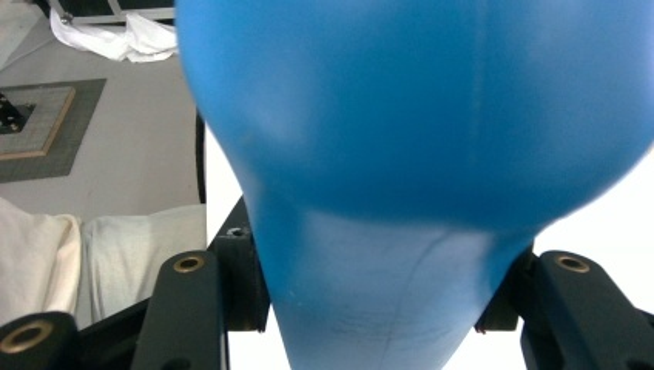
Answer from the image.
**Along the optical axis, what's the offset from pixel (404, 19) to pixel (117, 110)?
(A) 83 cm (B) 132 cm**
B

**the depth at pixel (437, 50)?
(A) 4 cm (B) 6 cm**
A

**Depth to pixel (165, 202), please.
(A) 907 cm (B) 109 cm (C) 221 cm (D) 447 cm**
B

